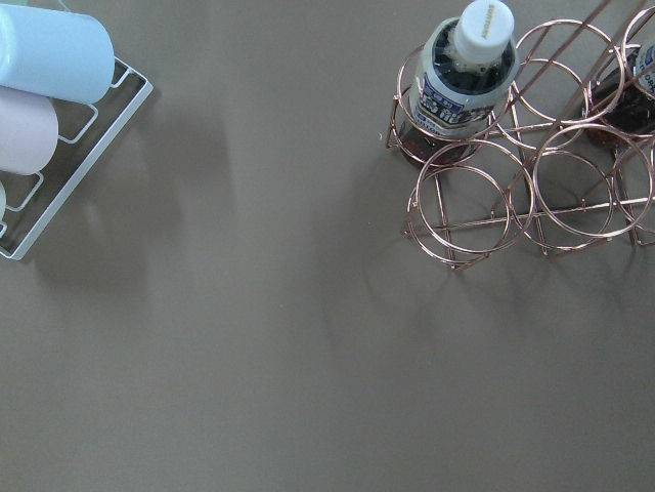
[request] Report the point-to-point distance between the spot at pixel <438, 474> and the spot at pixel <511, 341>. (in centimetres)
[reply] 13.6
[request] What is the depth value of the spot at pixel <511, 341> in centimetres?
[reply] 44.0
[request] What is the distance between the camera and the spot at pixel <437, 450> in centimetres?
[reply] 42.7
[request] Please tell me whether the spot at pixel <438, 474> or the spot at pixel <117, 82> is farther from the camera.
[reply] spot at pixel <117, 82>
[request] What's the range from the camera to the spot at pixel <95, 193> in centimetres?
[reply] 48.6
